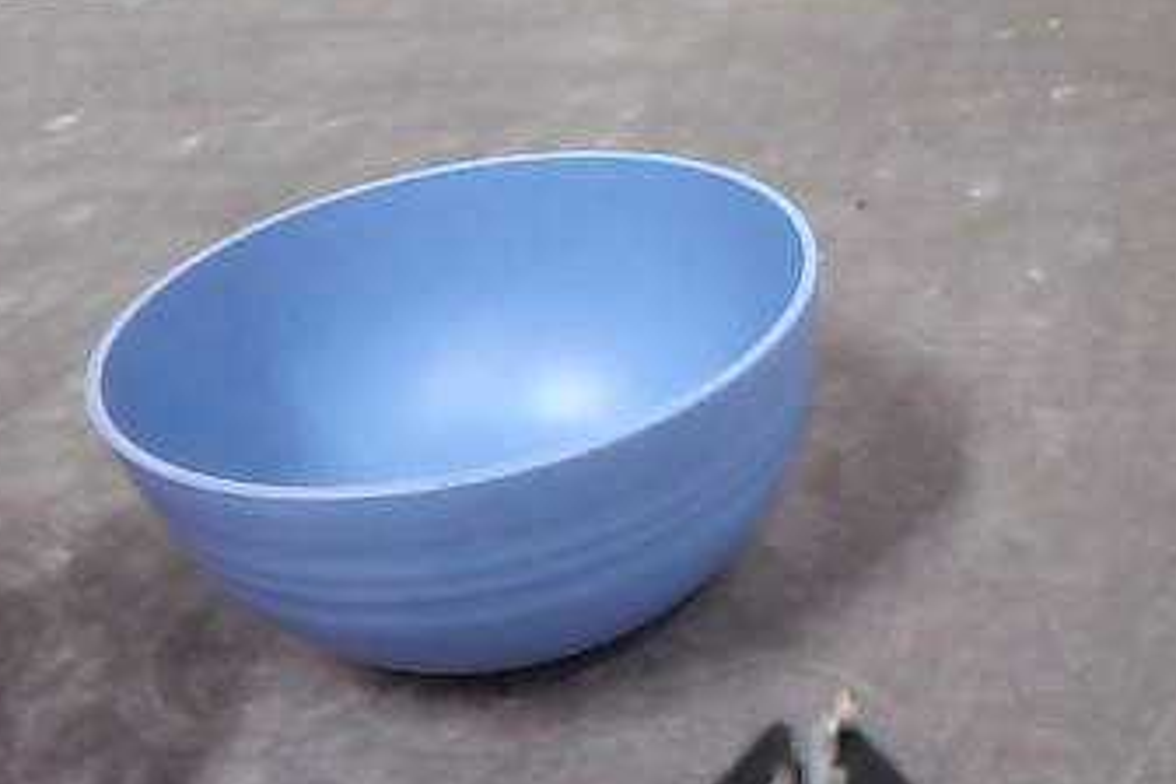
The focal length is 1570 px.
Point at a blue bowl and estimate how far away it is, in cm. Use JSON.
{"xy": [460, 418], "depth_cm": 38.7}
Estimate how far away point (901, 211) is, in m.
0.506
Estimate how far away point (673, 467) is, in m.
0.282
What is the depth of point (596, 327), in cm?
39.0
